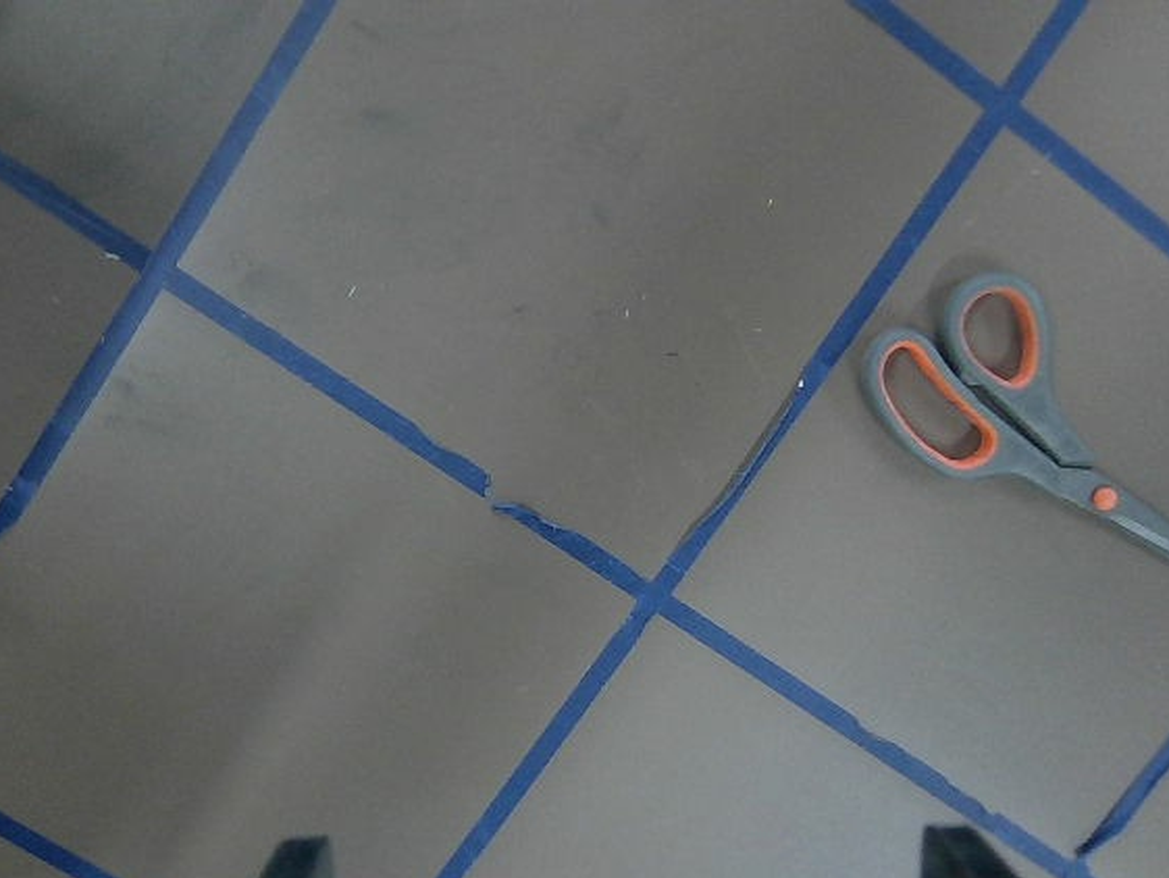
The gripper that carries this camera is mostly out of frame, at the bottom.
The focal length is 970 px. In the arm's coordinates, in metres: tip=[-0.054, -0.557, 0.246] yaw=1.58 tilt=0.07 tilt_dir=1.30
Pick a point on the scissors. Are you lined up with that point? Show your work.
Scissors: pixel (1028, 442)
Where the gripper would land: (541, 569)
Gap right in the picture ≈ 0.204 m
Gap up in the picture ≈ 0.049 m
Picture right, in the arm's axes = (cos(yaw), sin(yaw)) = (cos(1.58), sin(1.58)) = (-0.009, 1.000)
Picture up, in the arm's axes = (-sin(yaw), cos(yaw)) = (-1.000, -0.009)
Move = gap right × picture right + gap up × picture up = 0.204 × (-0.009, 1.000) + 0.049 × (-1.000, -0.009) = (-0.051, 0.204) m
New position = tip + move = (-0.054, -0.557) + (-0.051, 0.204) = (-0.105, -0.353) m
Distance to move = √((-0.051)² + 0.204²) = 0.210 m
Lined up (within 0.02 m)? 0.210 ≥ 0.02, so no
